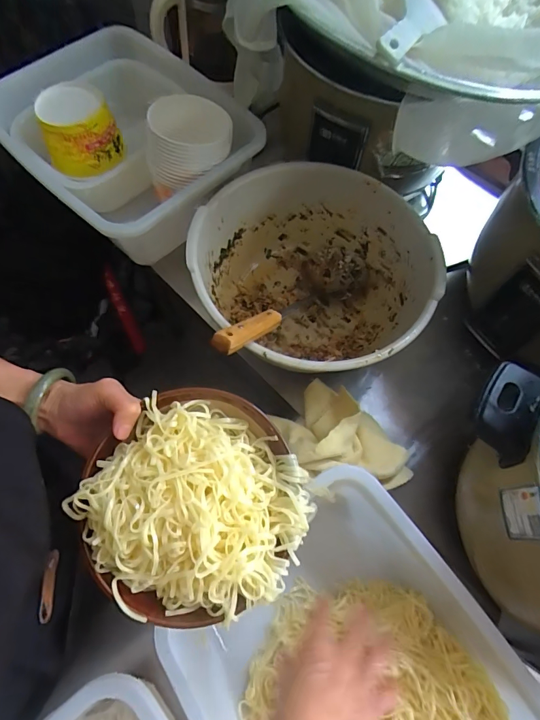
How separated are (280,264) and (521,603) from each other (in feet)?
1.800

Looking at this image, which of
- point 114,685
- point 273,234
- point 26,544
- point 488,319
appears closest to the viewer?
point 26,544

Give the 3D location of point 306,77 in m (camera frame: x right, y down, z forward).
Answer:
(0.061, -0.474, 0.668)

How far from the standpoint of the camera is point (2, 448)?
0.825ft

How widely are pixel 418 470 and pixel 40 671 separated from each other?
505 millimetres

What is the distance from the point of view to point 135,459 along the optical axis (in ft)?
1.073

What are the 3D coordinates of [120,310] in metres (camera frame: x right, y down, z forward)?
(-0.413, -0.136, 1.102)

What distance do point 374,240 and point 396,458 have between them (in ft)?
1.102

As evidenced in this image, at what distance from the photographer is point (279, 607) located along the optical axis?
0.460 m

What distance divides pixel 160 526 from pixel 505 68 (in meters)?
0.557

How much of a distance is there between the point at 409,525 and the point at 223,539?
0.207 metres

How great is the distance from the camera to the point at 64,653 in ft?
1.215

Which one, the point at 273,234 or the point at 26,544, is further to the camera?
the point at 273,234

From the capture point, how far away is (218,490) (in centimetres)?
31.3

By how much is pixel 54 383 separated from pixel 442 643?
0.472m

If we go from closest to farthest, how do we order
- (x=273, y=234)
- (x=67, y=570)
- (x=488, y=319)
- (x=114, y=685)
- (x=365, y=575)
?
1. (x=114, y=685)
2. (x=67, y=570)
3. (x=365, y=575)
4. (x=488, y=319)
5. (x=273, y=234)

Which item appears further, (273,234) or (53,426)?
(273,234)

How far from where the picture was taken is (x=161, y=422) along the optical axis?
33.6 cm

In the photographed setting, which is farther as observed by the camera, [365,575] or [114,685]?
[365,575]

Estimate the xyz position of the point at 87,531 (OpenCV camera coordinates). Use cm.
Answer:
(-14.6, 13.7, 31.9)

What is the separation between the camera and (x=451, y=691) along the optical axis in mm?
380

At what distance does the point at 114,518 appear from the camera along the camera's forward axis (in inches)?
11.97

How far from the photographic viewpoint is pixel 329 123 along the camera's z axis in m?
0.546
